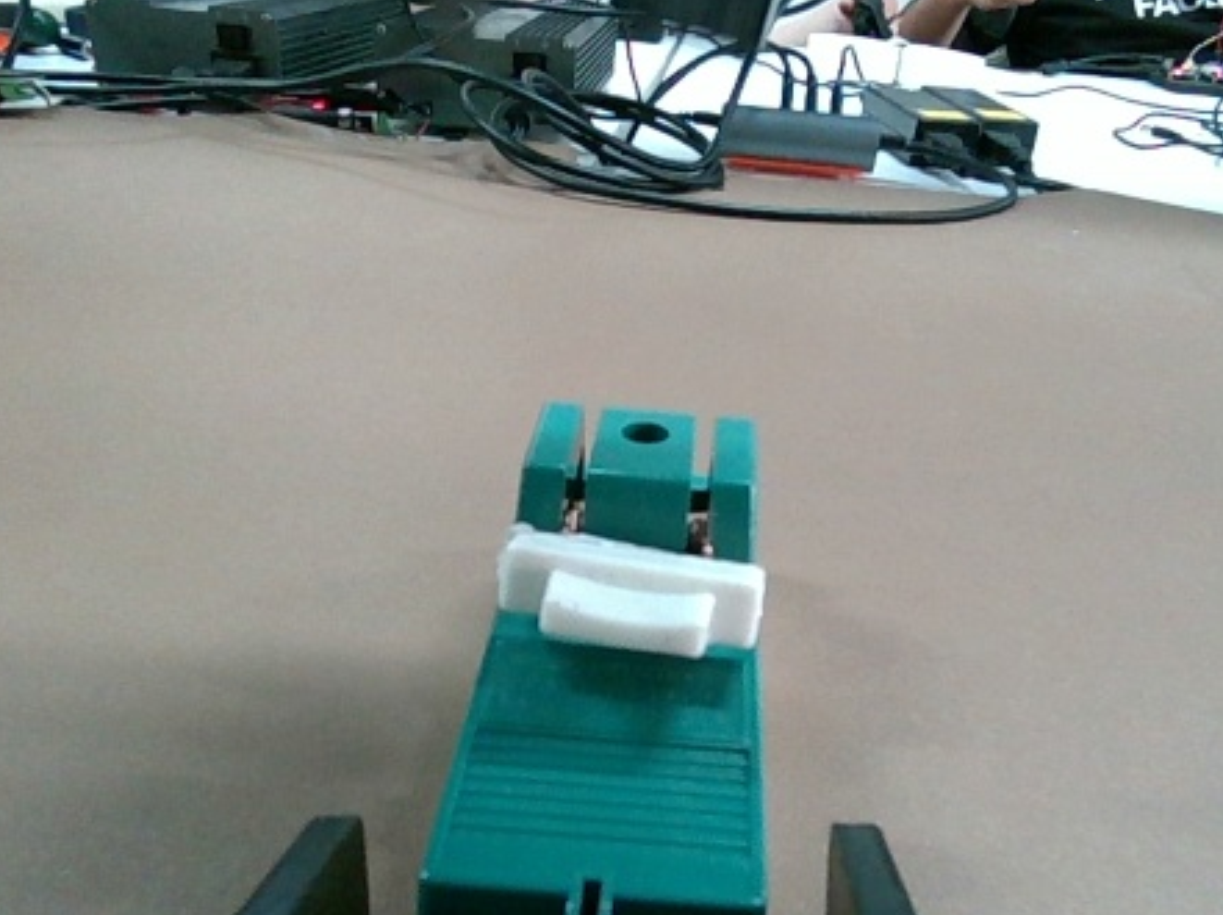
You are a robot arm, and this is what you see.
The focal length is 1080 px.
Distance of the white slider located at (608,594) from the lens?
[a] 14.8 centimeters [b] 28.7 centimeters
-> a
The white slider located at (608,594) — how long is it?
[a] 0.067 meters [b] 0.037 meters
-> b
